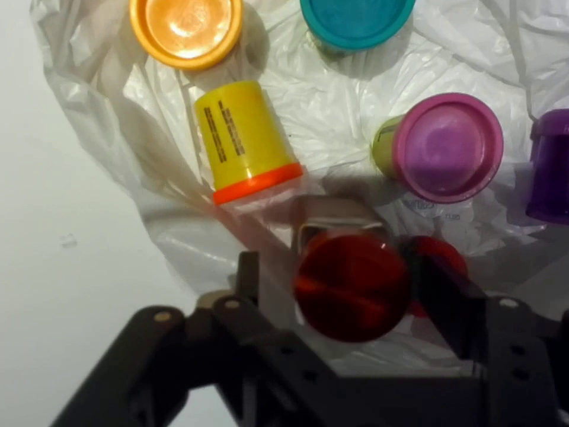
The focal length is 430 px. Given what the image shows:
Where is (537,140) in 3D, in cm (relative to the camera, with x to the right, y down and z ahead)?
(14.1, -4.1, 25.2)

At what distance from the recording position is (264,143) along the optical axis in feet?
0.709

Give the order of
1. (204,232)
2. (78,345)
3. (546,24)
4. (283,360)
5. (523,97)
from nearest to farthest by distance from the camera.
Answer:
(283,360) < (204,232) < (546,24) < (523,97) < (78,345)

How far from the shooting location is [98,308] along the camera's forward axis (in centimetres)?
28.1

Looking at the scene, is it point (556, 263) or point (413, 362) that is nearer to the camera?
point (413, 362)

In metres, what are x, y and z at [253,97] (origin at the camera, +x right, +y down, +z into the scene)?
(-0.016, -0.059, 0.220)

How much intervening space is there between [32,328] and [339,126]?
0.240 meters

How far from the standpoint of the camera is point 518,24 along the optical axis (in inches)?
8.80

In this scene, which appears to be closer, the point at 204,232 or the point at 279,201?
the point at 204,232

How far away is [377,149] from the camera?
242 mm

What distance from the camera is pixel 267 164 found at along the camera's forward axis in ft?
0.701

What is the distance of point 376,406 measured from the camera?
0.284ft

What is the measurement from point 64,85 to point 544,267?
0.883 ft

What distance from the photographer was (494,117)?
0.671ft

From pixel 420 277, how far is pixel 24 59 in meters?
0.246

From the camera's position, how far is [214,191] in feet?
0.755

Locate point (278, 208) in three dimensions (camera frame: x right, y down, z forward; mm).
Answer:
(-4, -3, 260)

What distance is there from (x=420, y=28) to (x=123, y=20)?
0.153 m

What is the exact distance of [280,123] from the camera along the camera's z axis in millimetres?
245

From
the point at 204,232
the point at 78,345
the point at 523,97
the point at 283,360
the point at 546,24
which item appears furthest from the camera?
the point at 78,345

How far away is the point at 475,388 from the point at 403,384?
15 mm

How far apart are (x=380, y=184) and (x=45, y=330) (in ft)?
0.782
